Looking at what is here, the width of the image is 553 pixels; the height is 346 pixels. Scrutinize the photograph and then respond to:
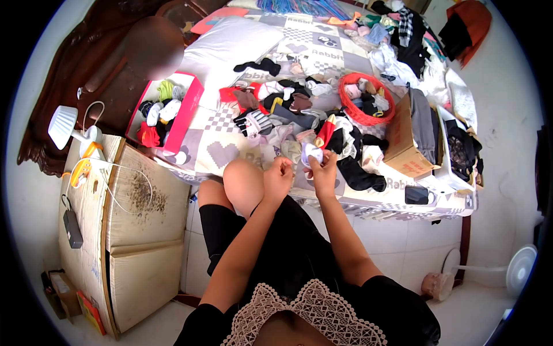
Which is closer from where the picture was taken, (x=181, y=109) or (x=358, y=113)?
(x=181, y=109)

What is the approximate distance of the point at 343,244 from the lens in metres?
0.366

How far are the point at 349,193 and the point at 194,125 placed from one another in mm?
658

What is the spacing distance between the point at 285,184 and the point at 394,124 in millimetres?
554

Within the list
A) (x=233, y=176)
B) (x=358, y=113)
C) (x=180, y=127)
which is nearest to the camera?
(x=233, y=176)

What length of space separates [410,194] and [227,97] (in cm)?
112.0

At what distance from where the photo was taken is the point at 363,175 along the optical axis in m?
0.613

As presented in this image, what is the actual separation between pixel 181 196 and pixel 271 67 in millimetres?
788

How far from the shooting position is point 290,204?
551 millimetres

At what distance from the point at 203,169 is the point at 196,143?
0.346 feet

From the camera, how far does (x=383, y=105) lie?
2.120ft

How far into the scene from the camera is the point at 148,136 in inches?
19.03

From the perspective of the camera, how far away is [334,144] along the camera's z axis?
0.600 m

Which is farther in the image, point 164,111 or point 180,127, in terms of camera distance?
point 180,127

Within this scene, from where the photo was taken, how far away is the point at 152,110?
48.8 cm

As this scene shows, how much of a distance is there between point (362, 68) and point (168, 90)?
998 mm

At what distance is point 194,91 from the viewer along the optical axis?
0.566m

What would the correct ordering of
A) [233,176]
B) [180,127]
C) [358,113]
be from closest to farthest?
[233,176] → [180,127] → [358,113]

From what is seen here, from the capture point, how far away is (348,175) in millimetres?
611

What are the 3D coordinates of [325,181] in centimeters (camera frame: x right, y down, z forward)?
(11.5, 2.4, 41.5)

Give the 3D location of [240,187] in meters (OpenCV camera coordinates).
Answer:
(-0.101, 0.044, 0.476)

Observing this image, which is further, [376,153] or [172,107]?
[376,153]

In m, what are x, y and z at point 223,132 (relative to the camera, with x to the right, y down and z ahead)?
(-0.204, -0.146, 0.642)
